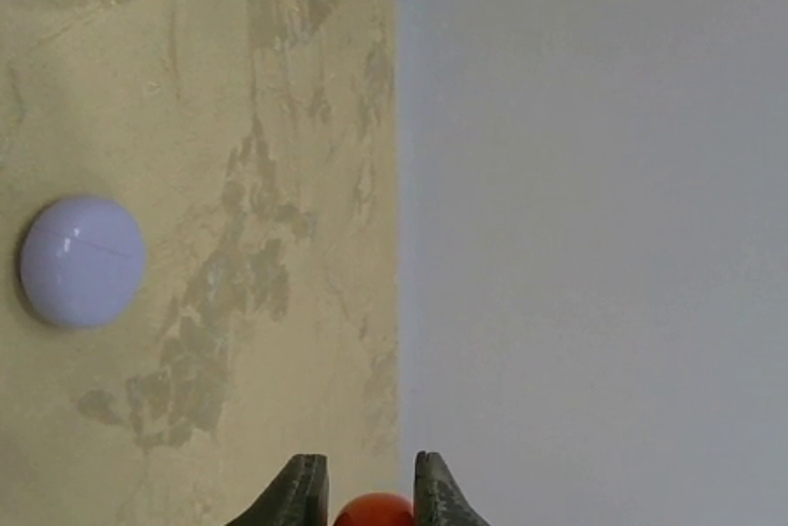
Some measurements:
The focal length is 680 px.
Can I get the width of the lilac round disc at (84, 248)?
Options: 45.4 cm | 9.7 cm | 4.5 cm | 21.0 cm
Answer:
4.5 cm
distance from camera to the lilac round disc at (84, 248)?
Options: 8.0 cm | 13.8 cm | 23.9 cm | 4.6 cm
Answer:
23.9 cm
